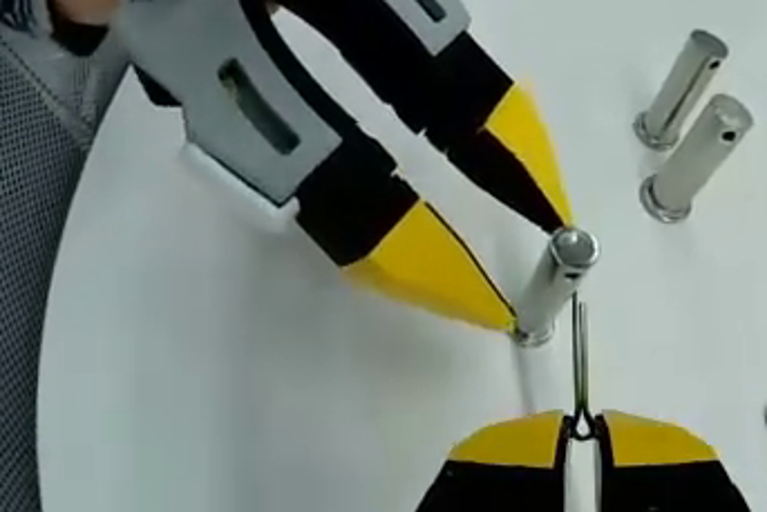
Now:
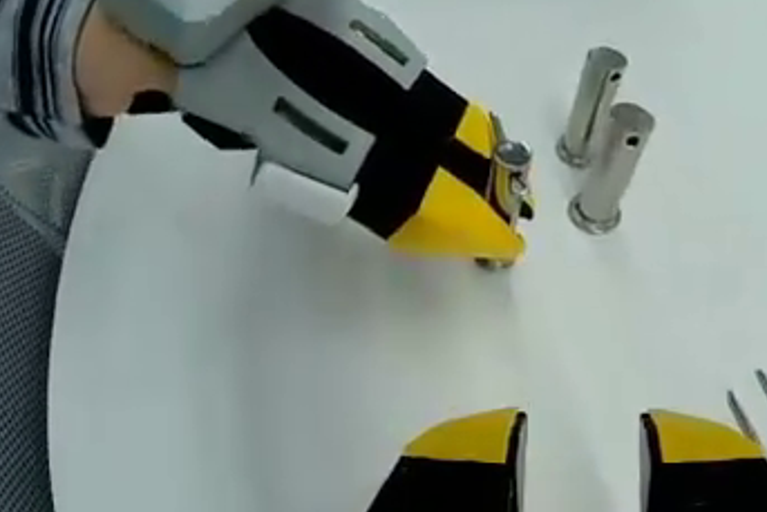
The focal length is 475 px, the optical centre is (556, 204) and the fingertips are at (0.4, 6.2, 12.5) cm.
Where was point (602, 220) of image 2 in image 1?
[673, 209]
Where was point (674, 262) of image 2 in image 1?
[736, 266]
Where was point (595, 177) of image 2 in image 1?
[675, 164]
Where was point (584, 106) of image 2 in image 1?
[676, 87]
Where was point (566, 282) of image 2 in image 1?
[632, 270]
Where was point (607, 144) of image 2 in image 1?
[698, 133]
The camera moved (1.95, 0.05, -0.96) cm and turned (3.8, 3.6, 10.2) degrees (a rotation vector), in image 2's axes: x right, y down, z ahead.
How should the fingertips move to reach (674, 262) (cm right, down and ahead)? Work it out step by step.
In image 1: (736, 266)
Lens distortion: too large to triangulate
Depth ~ 22.9 cm
Right of the camera ~ 5.8 cm
Down from the camera ~ 2.9 cm
From the fingertips = (right, down, depth) - fingertips = (5.8, 2.9, 22.9) - (0.4, 6.2, 12.5) = (5.4, -3.3, 10.4) cm
Would closing now pinch that exact spot? no
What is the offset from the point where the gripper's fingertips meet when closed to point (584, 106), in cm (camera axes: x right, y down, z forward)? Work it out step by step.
In image 1: (676, 87)
Lens distortion: too large to triangulate
Depth ~ 23.4 cm
Right of the camera = (x - centre x) * depth / focal length = (584 - 556) * 23.4 / 475 = 1.4 cm
Down from the camera = (y - centre y) * depth / focal length = (106 - 204) * 23.4 / 475 = -4.8 cm
From the fingertips = (right, down, depth) - fingertips = (1.4, -4.8, 23.4) - (0.4, 6.2, 12.5) = (1.0, -11.0, 10.9) cm
Would closing now pinch that exact spot? no
